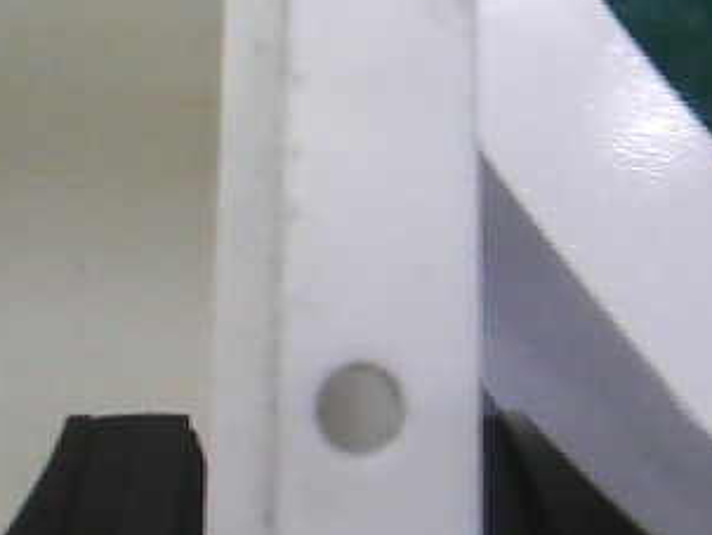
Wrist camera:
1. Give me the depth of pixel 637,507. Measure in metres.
0.213 m
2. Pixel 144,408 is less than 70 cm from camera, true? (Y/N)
Y
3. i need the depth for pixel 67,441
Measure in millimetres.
107 mm
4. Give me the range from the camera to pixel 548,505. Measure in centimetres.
9.7 cm
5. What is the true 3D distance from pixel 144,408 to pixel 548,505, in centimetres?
21.3 cm
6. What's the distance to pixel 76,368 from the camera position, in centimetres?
29.9 cm
